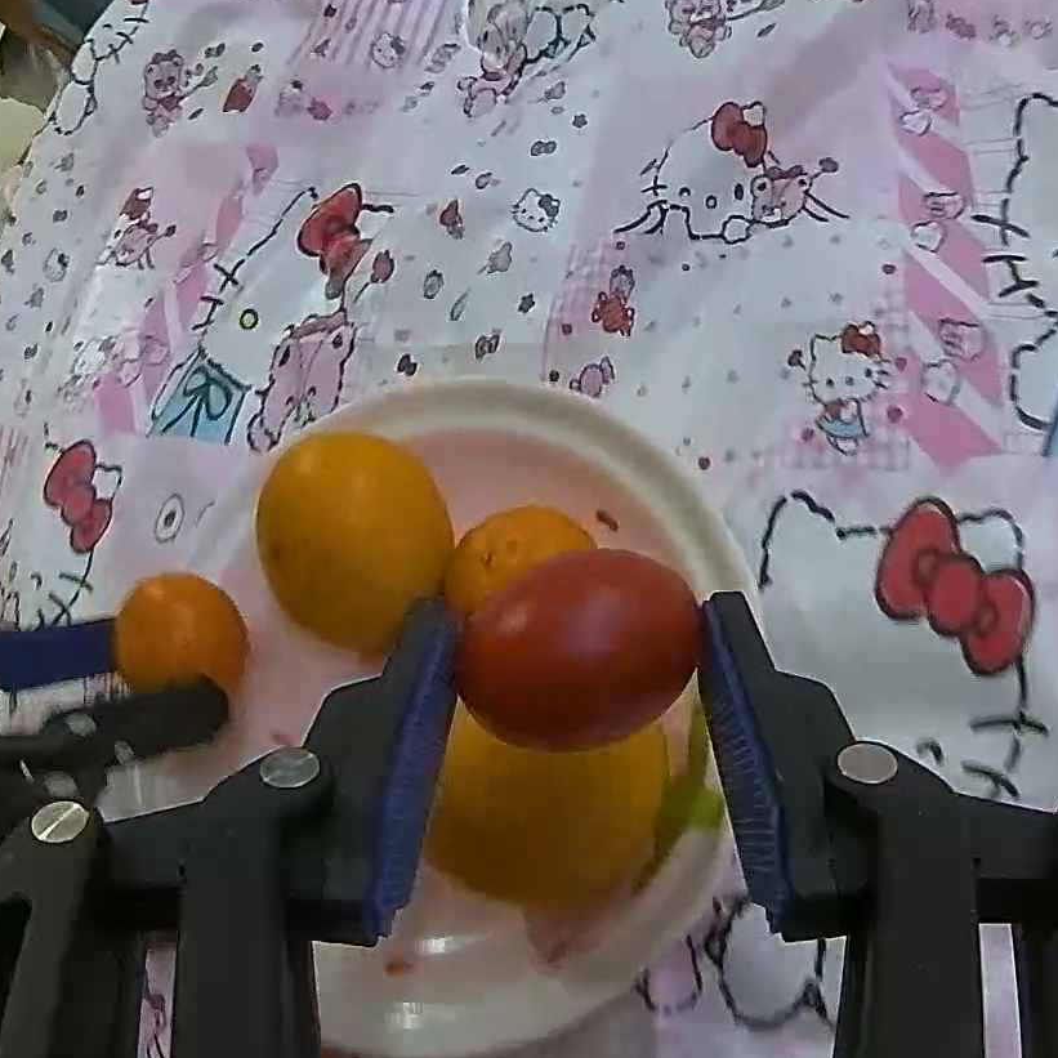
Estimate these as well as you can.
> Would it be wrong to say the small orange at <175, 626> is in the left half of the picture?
no
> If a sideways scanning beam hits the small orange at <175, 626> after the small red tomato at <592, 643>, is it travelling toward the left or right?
left
